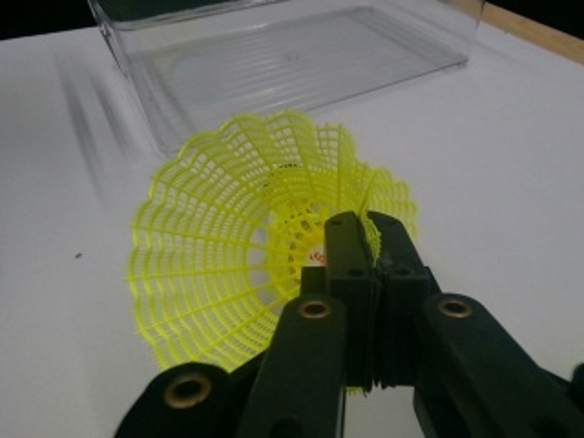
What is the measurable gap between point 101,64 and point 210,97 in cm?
11.3

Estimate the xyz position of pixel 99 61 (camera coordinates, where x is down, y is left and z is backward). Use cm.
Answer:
(-12.9, 15.7, -33.8)

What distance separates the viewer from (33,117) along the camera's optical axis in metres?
0.281

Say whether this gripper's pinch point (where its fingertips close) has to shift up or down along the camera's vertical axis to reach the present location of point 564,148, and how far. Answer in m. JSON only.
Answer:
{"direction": "up", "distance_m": 0.050}

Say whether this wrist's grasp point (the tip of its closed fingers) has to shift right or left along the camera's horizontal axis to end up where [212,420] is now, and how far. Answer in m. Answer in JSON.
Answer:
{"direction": "left", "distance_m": 0.028}

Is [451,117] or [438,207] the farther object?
[451,117]

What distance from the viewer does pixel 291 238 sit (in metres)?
0.166

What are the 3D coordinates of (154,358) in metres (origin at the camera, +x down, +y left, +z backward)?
(0.053, 0.052, -0.156)

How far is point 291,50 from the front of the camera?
0.330 m

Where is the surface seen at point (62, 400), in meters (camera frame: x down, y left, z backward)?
(0.065, 0.081, -0.147)

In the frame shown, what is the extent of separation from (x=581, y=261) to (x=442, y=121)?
12.5 centimetres

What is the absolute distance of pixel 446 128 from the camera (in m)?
0.251

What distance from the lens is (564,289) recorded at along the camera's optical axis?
164 millimetres

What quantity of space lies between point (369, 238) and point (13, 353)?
15.0 cm

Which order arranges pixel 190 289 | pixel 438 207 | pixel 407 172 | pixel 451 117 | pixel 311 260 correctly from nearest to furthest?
pixel 190 289 → pixel 311 260 → pixel 438 207 → pixel 407 172 → pixel 451 117

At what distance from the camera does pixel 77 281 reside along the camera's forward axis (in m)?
0.184

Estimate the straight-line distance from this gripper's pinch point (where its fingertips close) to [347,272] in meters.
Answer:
0.034

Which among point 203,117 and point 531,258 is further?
point 203,117

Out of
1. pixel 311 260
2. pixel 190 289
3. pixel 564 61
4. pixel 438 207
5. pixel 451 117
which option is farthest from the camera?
pixel 564 61

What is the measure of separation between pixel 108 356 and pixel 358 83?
0.237 metres

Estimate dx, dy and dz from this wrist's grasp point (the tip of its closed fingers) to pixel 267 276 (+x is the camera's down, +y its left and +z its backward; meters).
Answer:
(0.016, 0.028, -0.048)

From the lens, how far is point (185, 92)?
0.292 metres

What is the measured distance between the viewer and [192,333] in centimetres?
11.7

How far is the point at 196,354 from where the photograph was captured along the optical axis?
0.114 metres

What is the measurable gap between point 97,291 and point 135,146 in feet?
0.348

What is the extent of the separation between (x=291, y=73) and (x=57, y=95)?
170 mm
